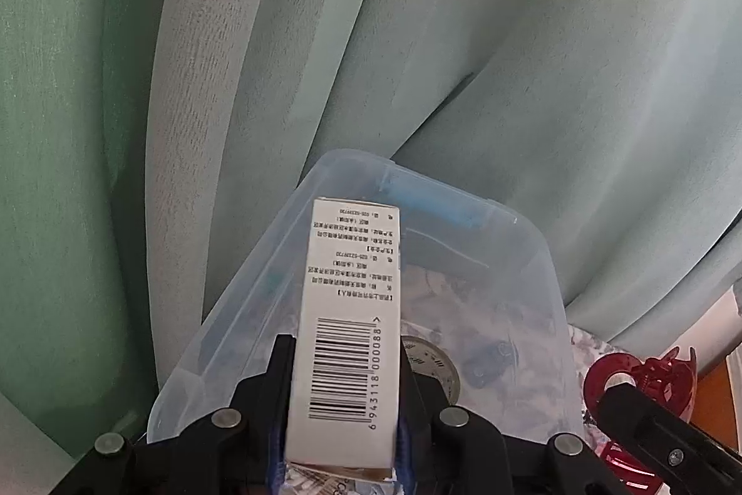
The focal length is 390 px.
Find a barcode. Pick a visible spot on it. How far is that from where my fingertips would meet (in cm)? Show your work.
Where the fingertips would meet: pixel (334, 345), depth ~ 13.1 cm
Barcode: pixel (343, 371), depth ~ 8.2 cm
Ahead = object depth - fingertip depth = 8.2 - 13.1 = -4.9 cm
Right of the fingertips ~ 0.2 cm
Down from the fingertips ~ -0.7 cm
Distance = sqrt(ahead**2 + right**2 + down**2) = sqrt((-4.9)**2 + 0.2**2 + (-0.7)**2) = 5.0 cm
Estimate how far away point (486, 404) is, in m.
0.355
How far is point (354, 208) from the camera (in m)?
0.104
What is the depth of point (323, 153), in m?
0.344
